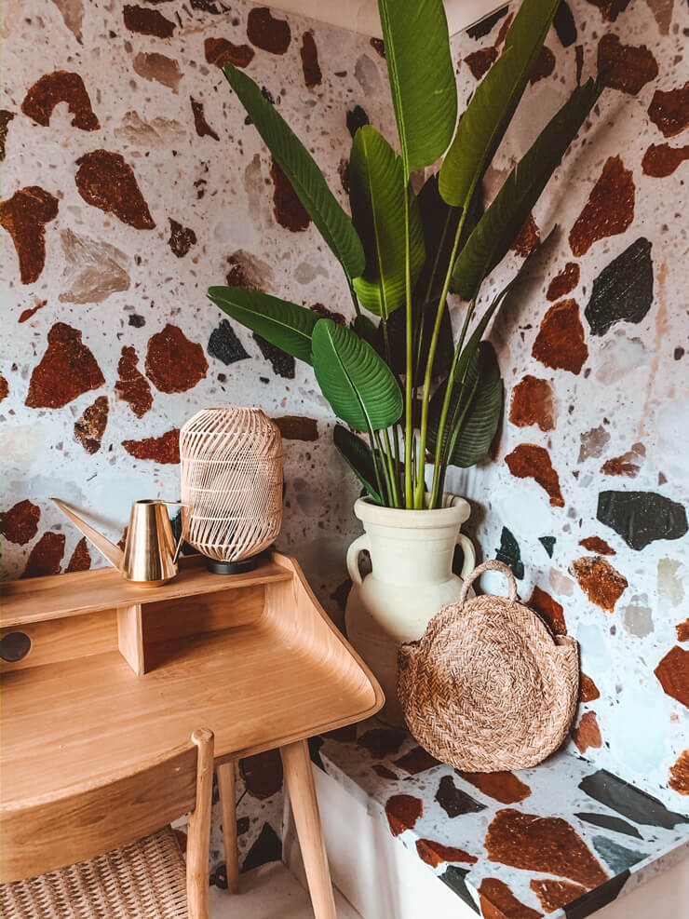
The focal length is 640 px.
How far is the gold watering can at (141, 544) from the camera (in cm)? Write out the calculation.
Opposite edges: (55, 506), (189, 508)
Real span ≈ 28.6 cm
Span in the image = sqrt((189 - 55)^2 + (508 - 506)^2) = 134 px
Depth = focal length * real span / span in the image = 640 * 28.6 / 134 = 136.6 cm
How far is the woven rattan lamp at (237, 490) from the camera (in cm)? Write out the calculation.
Opposite edges: (227, 407), (230, 573)
Real span ≈ 37.6 cm
Span in the image = sqrt((230 - 227)^2 + (573 - 407)^2) = 166 px
Depth = focal length * real span / span in the image = 640 * 37.6 / 166 = 145.0 cm
